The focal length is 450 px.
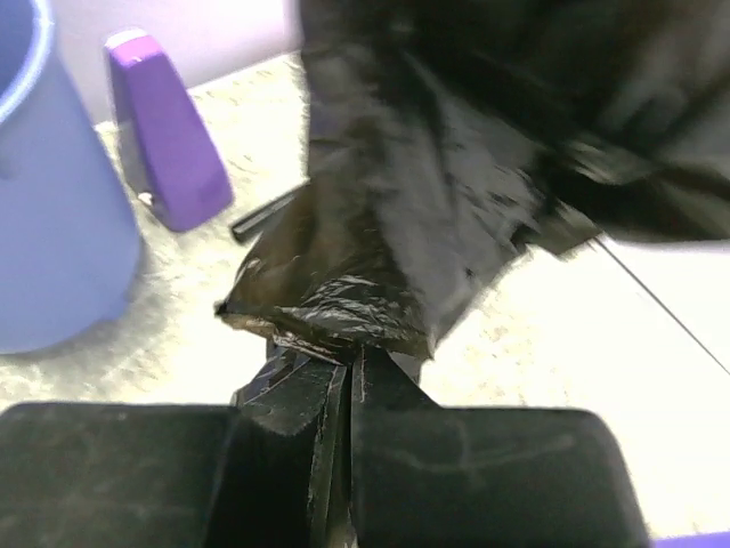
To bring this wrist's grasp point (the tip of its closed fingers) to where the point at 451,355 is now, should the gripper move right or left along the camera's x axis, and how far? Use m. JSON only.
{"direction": "right", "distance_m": 0.091}

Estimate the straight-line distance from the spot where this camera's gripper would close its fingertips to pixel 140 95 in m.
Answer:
0.337

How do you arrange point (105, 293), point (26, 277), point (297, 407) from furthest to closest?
point (105, 293)
point (26, 277)
point (297, 407)

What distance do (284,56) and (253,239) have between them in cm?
31.6

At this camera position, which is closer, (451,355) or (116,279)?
(116,279)

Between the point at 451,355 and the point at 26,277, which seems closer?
the point at 26,277

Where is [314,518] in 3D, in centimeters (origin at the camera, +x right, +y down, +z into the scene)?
(-0.9, 3.7, 6.7)

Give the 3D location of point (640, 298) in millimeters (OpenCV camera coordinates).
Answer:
(343, 34, 571)

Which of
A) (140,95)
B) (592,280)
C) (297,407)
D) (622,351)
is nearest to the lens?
(297,407)

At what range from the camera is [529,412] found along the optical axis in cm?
3.4

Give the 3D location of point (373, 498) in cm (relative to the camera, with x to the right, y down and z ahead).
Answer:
(0.0, 1.5, 3.0)

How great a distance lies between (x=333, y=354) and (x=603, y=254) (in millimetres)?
581

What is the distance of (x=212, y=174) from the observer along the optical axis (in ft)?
1.590

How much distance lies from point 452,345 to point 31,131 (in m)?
0.411

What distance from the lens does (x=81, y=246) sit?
349 millimetres

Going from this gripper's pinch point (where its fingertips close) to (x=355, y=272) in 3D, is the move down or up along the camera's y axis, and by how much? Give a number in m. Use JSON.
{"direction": "up", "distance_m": 0.018}

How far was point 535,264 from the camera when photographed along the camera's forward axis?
568 millimetres

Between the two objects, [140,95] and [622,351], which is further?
[622,351]

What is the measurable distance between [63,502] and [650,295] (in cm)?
66.7

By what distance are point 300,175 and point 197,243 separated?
0.503 feet

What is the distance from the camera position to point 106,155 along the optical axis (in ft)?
1.227

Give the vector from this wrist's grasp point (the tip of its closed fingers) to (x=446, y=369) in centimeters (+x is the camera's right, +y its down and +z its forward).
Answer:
(8.5, 8.8, 34.0)

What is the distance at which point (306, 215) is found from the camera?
0.144 metres

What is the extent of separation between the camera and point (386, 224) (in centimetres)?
14.2

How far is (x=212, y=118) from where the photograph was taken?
1.939 ft

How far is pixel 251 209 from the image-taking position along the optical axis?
540mm

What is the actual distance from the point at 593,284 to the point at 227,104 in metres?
0.538
